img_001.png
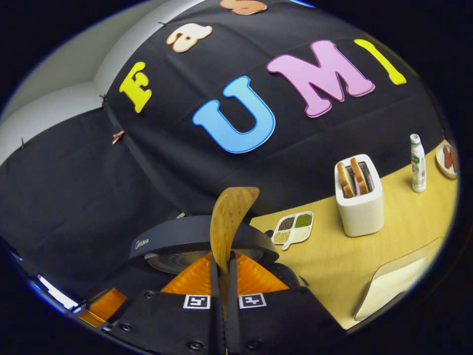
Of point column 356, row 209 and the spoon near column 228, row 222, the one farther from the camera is point column 356, row 209.
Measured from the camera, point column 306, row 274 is 34 centimetres away.
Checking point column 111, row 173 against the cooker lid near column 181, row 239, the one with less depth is the cooker lid near column 181, row 239.
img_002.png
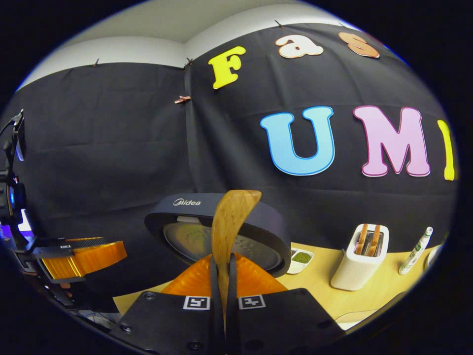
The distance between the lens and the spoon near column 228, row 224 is 11 centimetres.
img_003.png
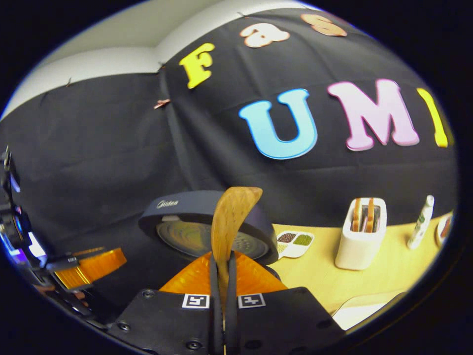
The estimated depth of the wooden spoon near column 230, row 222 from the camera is 11 centimetres.
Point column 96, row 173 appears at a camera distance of 65 centimetres.
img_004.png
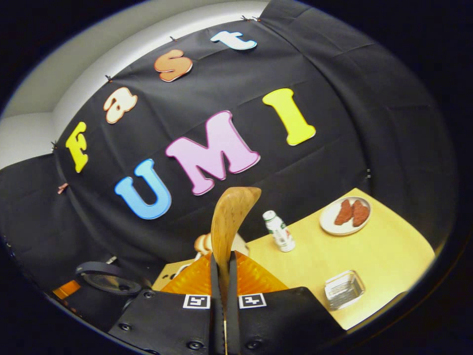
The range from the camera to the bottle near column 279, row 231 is 47 centimetres.
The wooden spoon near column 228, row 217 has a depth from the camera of 11 centimetres.
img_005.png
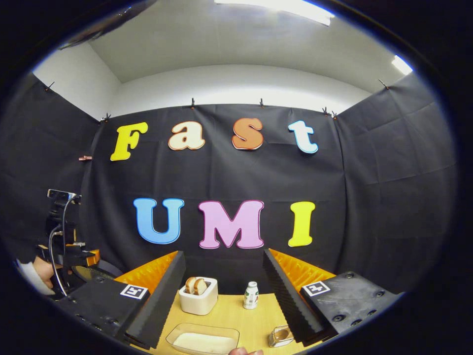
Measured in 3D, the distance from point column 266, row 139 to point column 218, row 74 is 110 centimetres.
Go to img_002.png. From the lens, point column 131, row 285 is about 69 centimetres away.
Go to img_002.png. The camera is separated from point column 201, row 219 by 13 centimetres.
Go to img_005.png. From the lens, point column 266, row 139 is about 105 centimetres away.
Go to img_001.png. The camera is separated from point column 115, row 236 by 70 centimetres.
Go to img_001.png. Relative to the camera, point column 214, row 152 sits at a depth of 71 centimetres.
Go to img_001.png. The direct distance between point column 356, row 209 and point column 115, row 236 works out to 114 centimetres.
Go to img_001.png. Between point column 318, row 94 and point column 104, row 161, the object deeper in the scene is point column 104, row 161.
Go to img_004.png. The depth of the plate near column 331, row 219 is 51 centimetres.
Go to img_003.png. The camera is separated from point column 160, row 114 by 92 centimetres.
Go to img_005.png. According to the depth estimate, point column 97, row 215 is 70 centimetres from the camera.
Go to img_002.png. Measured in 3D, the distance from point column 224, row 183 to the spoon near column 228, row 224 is 73 centimetres.
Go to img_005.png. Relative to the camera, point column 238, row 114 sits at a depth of 111 centimetres.
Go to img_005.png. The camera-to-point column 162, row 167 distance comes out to 92 centimetres.
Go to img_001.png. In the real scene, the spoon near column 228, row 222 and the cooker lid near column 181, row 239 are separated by 6 centimetres, point to point.
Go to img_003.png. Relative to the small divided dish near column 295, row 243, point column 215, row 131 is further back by 25 centimetres.
